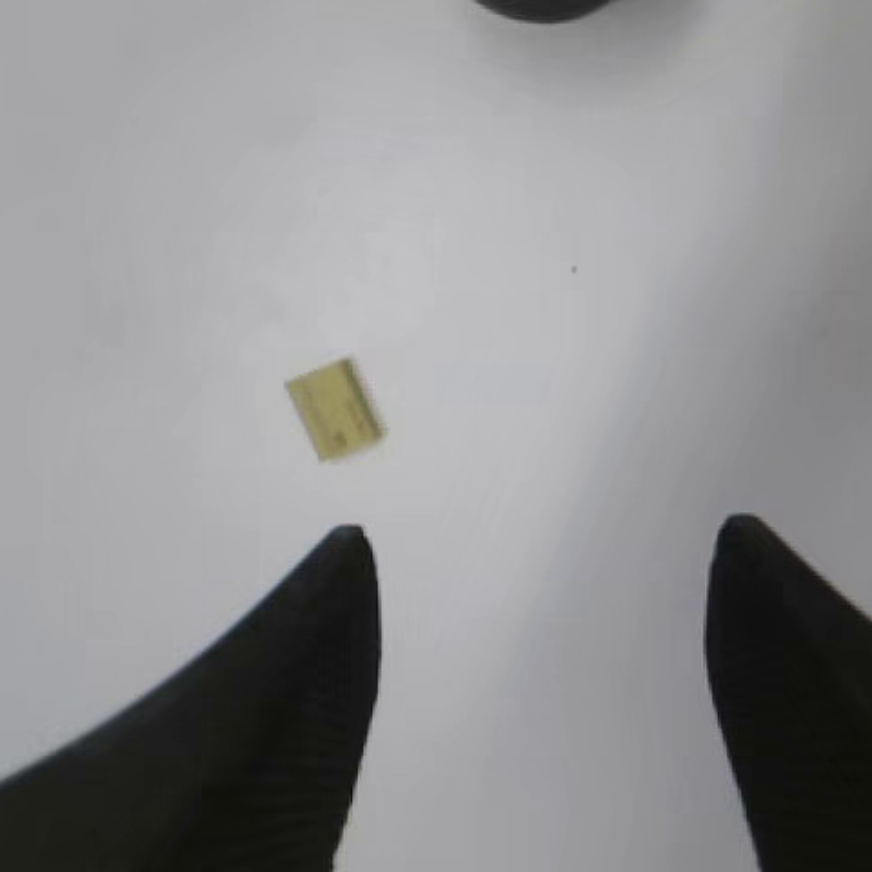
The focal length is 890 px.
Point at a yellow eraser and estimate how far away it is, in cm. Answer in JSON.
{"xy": [338, 416], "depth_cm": 31.2}
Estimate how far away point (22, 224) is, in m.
0.304
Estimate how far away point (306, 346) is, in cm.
31.2
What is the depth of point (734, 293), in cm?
30.8
